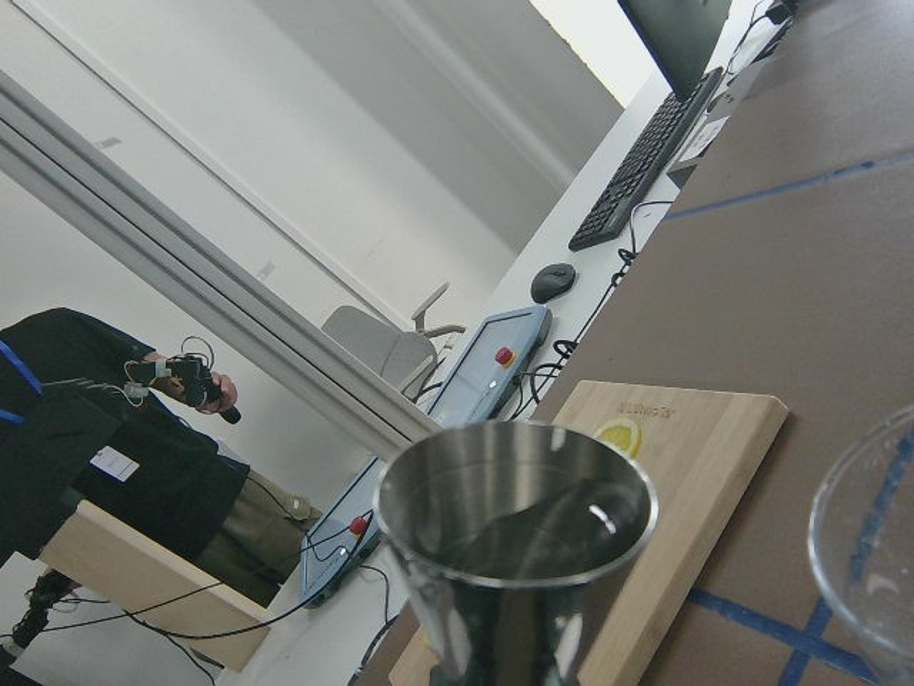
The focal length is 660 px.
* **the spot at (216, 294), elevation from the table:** 325 mm.
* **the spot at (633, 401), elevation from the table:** 16 mm.
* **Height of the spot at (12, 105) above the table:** 535 mm.
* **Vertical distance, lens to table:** 333 mm.
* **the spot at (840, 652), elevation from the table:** 0 mm.
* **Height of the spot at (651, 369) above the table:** 0 mm.
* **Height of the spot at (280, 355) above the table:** 249 mm.
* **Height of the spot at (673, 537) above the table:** 16 mm.
